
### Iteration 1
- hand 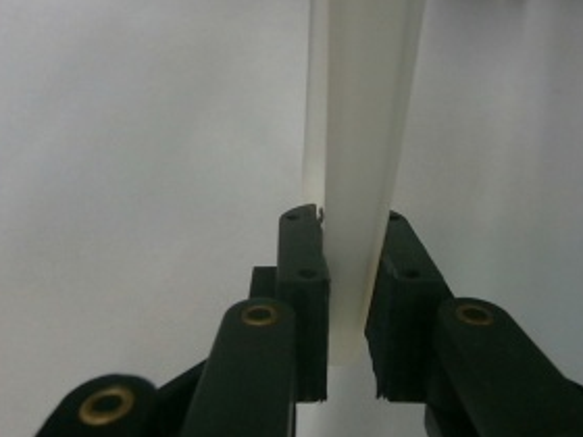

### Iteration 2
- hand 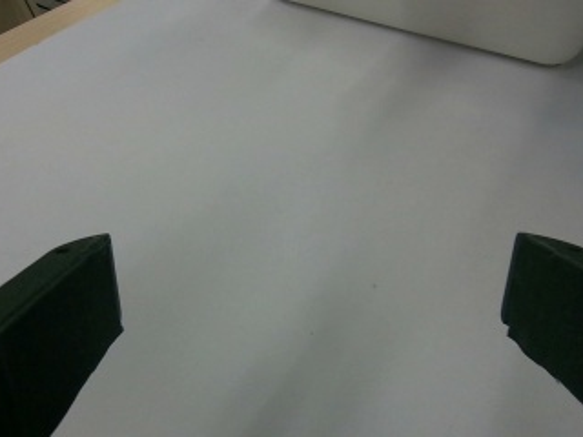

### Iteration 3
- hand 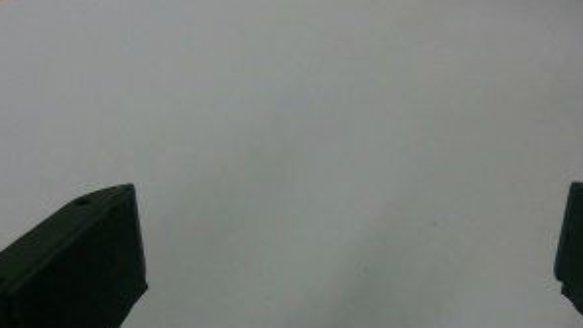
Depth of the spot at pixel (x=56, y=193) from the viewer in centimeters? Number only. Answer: 22.1
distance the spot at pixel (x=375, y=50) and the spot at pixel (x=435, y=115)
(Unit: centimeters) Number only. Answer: 6.6
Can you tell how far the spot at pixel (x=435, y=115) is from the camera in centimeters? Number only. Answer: 23.6
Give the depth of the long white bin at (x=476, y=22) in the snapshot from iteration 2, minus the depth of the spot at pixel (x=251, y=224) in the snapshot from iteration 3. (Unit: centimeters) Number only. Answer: 9.9
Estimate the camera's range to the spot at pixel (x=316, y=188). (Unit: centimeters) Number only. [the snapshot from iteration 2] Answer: 23.7
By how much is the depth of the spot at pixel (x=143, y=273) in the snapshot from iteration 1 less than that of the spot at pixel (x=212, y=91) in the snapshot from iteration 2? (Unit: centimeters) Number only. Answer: 13.5
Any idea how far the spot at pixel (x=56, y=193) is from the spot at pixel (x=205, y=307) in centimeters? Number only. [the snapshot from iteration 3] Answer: 10.3
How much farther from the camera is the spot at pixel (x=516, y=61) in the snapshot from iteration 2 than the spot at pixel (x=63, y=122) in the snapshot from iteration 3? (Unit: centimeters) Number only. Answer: 6.2
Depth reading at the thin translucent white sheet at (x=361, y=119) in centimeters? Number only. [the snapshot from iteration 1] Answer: 6.4
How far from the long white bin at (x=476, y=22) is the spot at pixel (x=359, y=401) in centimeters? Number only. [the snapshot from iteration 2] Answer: 28.4
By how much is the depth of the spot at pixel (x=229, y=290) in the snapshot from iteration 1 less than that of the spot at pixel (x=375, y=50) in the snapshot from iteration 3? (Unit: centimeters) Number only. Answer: 11.4
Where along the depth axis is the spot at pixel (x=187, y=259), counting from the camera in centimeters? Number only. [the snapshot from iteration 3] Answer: 19.3
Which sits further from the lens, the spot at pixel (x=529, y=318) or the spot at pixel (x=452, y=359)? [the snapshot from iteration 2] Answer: spot at pixel (x=452, y=359)
